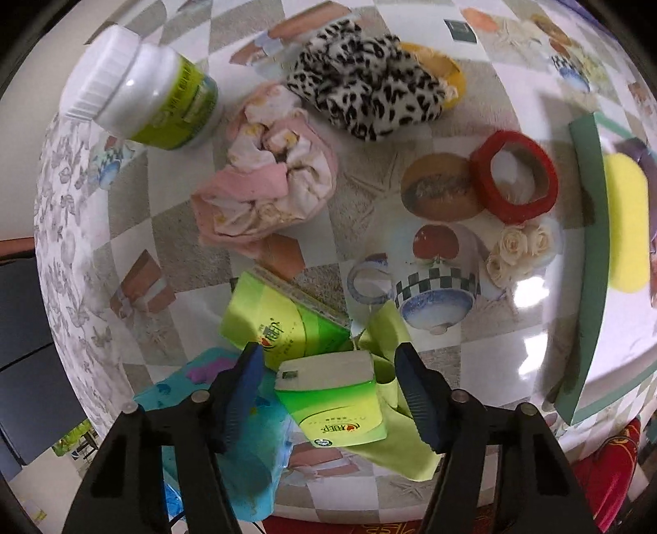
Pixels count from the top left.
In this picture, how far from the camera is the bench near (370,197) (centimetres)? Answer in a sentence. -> The bench near (370,197) lies at roughly 12.9 cm from the camera.
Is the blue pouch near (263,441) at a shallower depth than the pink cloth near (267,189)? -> yes
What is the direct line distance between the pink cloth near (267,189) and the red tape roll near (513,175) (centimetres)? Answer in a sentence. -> A string stretched from the pink cloth near (267,189) to the red tape roll near (513,175) would measure 14.2 cm.
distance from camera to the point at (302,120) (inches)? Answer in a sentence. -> From where the picture was taken, the point at (302,120) is about 4.2 in away.
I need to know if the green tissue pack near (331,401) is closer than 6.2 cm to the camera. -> no
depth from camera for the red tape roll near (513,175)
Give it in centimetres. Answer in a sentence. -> The red tape roll near (513,175) sits 11.0 cm from the camera.
